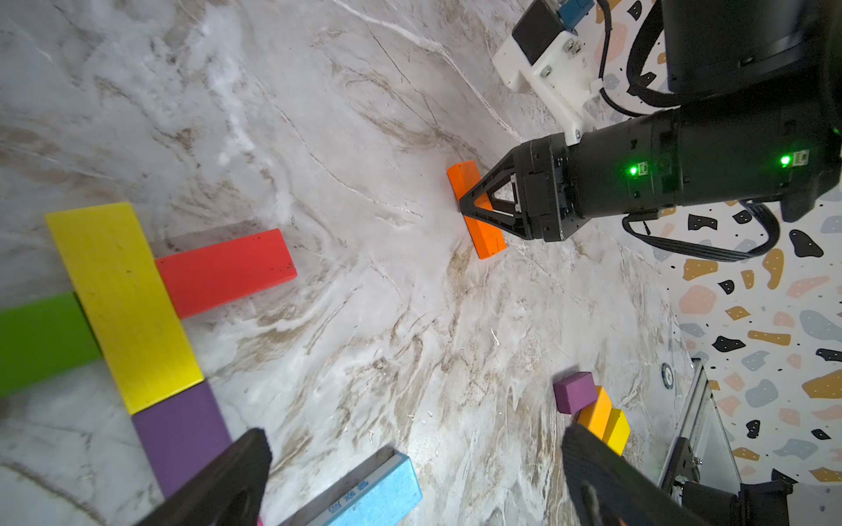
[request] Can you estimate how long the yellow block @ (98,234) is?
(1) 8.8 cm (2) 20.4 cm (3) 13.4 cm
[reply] (1) 8.8 cm
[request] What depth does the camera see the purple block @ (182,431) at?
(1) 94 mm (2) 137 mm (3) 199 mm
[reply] (2) 137 mm
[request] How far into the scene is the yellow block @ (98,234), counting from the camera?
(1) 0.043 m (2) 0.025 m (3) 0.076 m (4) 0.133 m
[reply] (4) 0.133 m
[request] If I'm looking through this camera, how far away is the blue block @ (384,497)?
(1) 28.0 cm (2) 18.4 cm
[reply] (2) 18.4 cm
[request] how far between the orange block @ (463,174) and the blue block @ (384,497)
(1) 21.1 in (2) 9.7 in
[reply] (2) 9.7 in
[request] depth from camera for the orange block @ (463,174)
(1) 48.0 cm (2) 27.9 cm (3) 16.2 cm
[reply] (2) 27.9 cm
